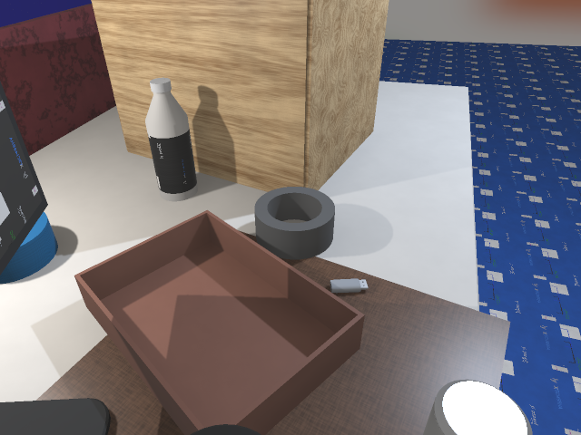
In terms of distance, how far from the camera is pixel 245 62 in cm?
61.4

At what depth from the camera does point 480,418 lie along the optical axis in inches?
10.25

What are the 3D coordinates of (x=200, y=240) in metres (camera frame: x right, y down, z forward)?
(-0.127, 0.032, 0.592)

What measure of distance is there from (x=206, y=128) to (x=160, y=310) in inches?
13.38

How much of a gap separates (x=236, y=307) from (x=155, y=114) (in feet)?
1.036

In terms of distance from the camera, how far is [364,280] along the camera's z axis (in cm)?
53.7

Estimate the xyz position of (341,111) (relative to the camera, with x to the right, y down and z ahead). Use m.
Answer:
(0.084, -0.178, 0.721)

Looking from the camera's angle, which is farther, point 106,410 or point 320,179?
point 320,179

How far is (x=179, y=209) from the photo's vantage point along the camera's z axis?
67.9cm

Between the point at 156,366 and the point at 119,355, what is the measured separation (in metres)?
0.048

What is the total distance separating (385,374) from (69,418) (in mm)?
304

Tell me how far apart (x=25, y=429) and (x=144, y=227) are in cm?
32.1

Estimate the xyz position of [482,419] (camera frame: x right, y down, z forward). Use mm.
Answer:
(111, 118, 260)

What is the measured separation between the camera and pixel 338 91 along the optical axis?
0.683 metres

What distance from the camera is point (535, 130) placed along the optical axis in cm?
257.3

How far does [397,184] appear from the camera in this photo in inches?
29.21

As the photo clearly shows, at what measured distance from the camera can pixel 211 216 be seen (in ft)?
1.882

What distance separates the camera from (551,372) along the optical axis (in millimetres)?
1248

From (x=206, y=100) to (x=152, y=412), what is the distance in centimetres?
47.2
